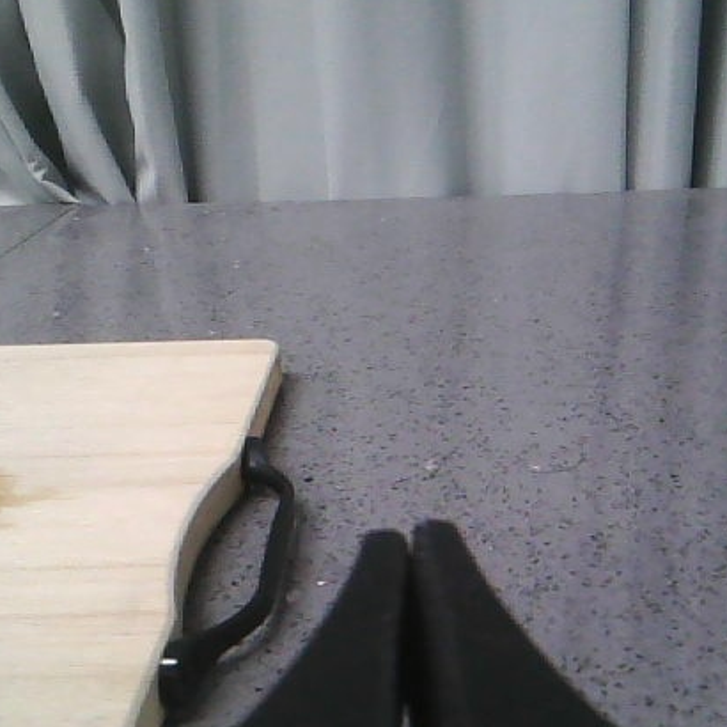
How much approach distance remains between the fingertips and the black handle near (281, 543) in centimeters? Return JSON. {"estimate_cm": 12.4}
Please report the left/right offset of the black handle near (281, 543) from the gripper. [centimeters] Return JSON. Count right as positive. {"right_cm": -3.9}
